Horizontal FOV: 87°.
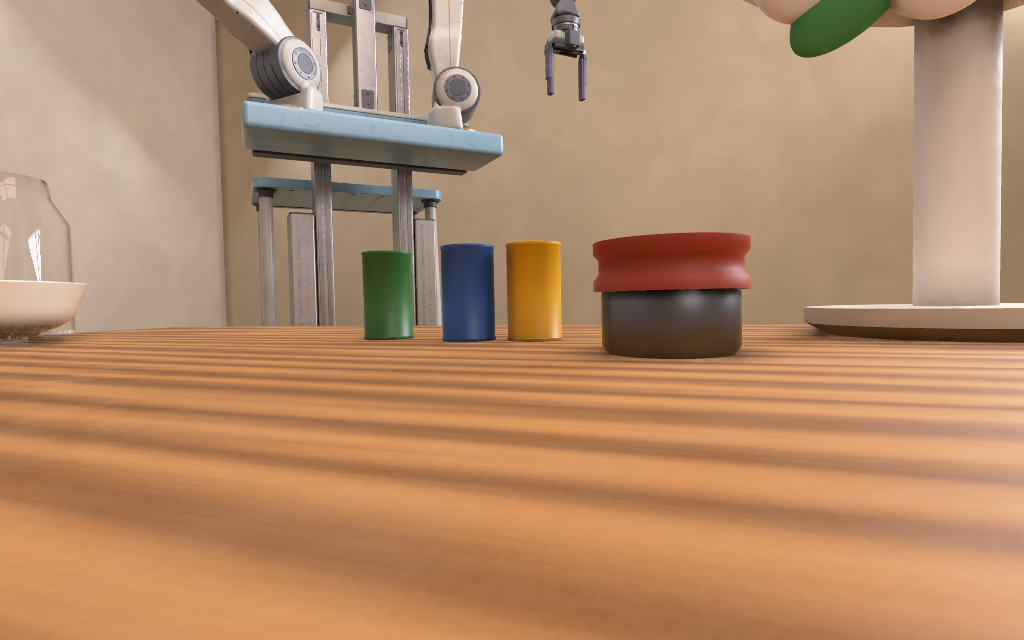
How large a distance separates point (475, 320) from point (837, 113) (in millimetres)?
2157

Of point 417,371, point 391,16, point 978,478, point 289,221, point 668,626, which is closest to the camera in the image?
point 668,626

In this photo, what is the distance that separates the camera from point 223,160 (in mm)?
3045

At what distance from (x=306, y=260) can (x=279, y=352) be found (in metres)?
0.87

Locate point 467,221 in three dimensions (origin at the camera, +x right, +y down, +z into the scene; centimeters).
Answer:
(-21.4, -47.4, 258.5)

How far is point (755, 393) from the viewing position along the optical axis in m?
0.23

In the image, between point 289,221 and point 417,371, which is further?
point 289,221

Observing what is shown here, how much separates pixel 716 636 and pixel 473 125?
2679mm

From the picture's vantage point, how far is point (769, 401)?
0.681 ft

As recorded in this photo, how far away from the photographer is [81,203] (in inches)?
92.75

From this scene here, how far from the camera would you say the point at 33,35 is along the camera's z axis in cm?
218.9

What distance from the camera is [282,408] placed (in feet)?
0.70

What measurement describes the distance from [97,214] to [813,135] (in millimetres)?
3073

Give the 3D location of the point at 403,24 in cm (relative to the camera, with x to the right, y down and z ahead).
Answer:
(-27.7, -75.4, 137.2)

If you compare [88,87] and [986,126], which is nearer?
[986,126]

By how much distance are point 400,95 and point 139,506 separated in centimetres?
140.7

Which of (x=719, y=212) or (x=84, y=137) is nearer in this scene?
(x=719, y=212)

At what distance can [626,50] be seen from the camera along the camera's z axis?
231.8 cm

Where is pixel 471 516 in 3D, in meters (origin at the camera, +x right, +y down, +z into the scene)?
(-0.008, 0.037, 0.102)

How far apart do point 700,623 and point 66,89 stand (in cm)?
312.8

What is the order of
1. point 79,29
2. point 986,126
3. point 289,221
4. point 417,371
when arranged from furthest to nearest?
1. point 79,29
2. point 289,221
3. point 986,126
4. point 417,371

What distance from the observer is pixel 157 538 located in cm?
9.5

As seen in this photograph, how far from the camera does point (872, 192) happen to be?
205.0 cm
